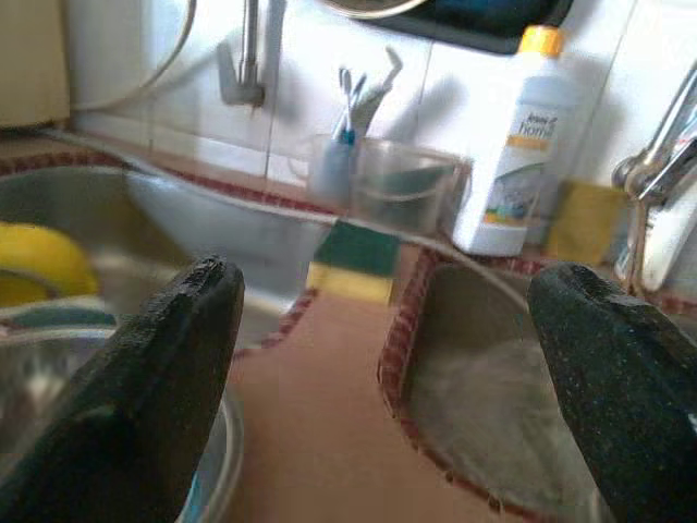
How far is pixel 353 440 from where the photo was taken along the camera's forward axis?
213 mm

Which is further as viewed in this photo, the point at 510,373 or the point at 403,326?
the point at 510,373

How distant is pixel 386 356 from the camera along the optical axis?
28.1 centimetres

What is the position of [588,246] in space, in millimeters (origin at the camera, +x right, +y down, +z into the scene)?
(272, -10, 495)

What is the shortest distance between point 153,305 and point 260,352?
200 mm

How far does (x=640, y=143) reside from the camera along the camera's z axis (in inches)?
18.72

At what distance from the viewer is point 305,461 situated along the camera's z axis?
19.8cm

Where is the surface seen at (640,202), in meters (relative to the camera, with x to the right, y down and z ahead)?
(0.294, -0.054, 0.439)

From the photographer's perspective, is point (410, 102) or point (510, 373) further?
point (410, 102)

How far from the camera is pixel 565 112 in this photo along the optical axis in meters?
0.417

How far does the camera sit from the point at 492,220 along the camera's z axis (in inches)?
17.85

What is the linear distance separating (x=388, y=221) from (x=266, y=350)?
232 millimetres

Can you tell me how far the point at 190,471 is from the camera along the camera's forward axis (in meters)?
0.075

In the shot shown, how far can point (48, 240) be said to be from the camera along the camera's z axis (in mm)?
470

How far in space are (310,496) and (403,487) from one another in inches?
1.64

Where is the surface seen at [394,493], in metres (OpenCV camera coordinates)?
(0.021, 0.103, 0.191)

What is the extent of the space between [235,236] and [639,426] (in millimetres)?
522

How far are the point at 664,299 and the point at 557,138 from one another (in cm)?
20.6

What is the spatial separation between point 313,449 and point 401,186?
301 millimetres

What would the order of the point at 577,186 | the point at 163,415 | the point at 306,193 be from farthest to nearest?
the point at 306,193 → the point at 577,186 → the point at 163,415

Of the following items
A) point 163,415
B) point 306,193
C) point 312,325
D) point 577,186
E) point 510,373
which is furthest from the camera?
point 306,193

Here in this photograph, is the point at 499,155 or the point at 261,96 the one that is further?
the point at 261,96

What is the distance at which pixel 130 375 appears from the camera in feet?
0.192
